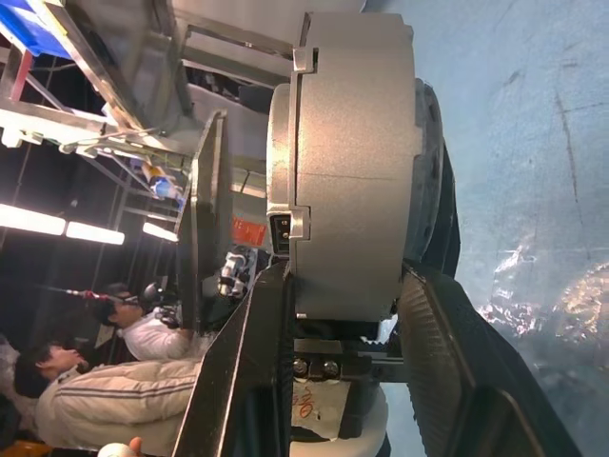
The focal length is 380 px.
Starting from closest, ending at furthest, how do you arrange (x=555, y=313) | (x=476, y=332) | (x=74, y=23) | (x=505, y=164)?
(x=476, y=332) < (x=555, y=313) < (x=505, y=164) < (x=74, y=23)

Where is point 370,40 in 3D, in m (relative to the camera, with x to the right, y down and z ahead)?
(0.017, -0.046, 0.090)

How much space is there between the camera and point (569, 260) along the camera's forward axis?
171 mm

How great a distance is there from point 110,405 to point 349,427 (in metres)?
1.132

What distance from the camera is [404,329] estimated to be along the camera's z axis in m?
0.088

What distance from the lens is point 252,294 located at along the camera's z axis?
0.078 meters

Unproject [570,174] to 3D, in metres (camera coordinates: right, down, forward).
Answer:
(0.130, -0.027, 0.180)

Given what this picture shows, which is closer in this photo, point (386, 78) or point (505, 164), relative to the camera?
point (386, 78)

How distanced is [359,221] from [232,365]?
40 mm

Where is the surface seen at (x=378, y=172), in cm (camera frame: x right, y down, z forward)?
(1.7, -1.2, 8.1)

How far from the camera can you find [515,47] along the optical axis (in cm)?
24.1

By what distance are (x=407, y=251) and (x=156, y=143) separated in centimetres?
85.1

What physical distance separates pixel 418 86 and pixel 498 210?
0.162 metres

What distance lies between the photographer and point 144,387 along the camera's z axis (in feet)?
3.432

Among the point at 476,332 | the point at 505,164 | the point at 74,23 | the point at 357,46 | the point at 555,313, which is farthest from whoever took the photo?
the point at 74,23

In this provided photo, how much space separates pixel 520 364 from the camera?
0.207ft

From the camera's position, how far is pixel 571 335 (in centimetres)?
16.2

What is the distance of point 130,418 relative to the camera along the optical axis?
1022 millimetres

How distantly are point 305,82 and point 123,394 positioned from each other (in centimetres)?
117.7

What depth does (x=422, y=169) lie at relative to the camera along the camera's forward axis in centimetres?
8.6

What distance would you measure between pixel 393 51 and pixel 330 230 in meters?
0.045

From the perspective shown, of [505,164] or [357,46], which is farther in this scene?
[505,164]

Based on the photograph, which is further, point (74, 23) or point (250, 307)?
point (74, 23)
